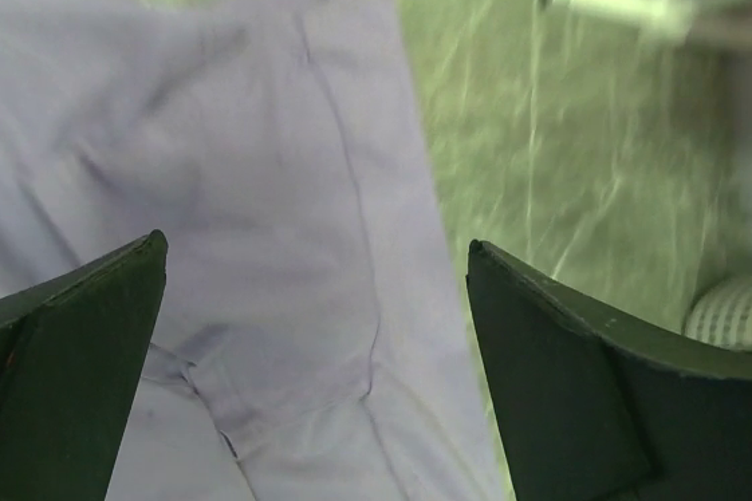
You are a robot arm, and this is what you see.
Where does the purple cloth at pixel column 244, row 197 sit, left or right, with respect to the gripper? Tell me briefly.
Pretty sure it's left.
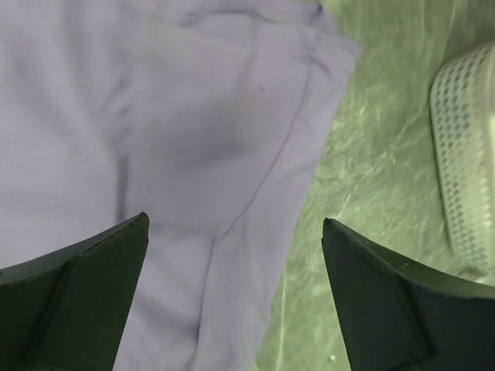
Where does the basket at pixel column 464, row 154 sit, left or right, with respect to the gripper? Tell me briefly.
Pretty sure it's right.
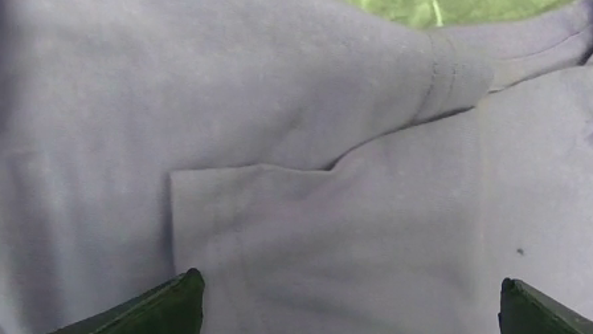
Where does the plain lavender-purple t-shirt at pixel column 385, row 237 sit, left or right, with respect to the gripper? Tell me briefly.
Pretty sure it's right.
